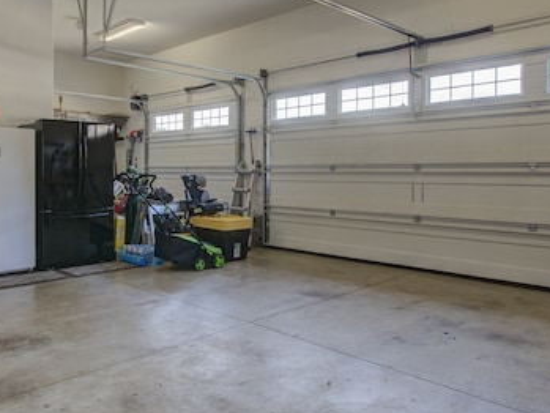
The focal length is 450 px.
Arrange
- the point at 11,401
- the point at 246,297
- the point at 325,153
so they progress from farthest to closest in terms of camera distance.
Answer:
the point at 325,153 > the point at 246,297 > the point at 11,401

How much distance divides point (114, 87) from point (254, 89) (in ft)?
13.9

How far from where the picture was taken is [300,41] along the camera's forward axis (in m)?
6.78

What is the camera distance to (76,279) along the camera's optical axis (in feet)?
16.3

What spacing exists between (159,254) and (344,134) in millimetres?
3013

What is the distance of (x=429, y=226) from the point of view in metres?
5.72

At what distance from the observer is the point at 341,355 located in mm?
3108

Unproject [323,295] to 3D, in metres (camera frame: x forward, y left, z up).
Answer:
(4.59, -0.46, -0.87)

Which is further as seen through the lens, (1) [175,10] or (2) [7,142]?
(1) [175,10]

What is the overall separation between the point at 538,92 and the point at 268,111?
3.74 metres

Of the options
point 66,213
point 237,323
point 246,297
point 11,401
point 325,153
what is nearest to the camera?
point 11,401

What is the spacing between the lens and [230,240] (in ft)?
20.0

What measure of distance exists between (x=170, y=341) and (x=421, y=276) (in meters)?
3.35

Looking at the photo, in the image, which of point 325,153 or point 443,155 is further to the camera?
point 325,153

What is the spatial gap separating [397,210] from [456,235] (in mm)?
754

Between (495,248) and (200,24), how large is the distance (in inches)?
220

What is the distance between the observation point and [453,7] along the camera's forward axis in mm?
5346

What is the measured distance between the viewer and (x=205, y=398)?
2.47m

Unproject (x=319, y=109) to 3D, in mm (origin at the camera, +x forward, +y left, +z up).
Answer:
(6703, -632, 1448)

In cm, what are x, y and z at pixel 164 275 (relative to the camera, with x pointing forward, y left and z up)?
(531, 131, -79)

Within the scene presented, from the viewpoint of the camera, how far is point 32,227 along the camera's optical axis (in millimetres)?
5168

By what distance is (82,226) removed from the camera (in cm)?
549

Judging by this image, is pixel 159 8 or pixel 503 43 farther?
pixel 159 8
